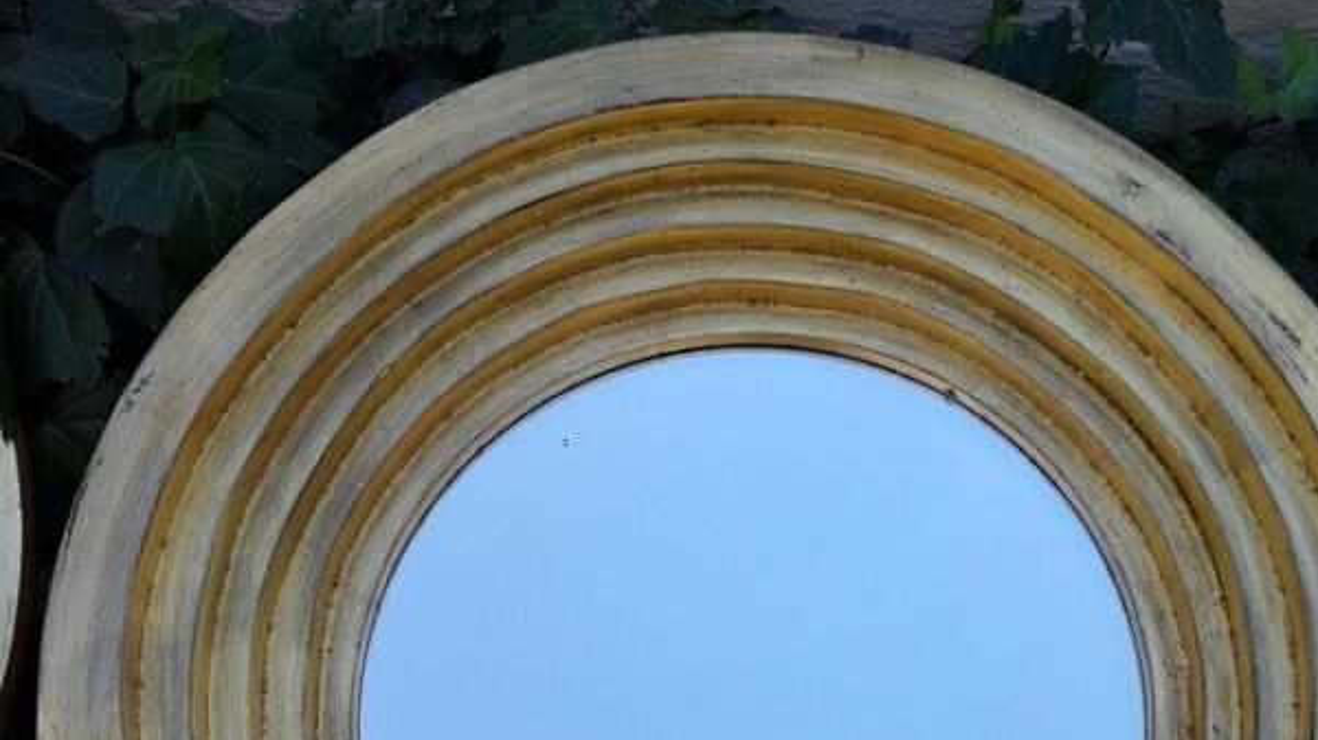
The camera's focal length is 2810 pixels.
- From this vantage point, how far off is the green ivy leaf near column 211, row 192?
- About 1.62 m from the camera.
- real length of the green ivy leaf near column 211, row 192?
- I'd guess 0.10 m.
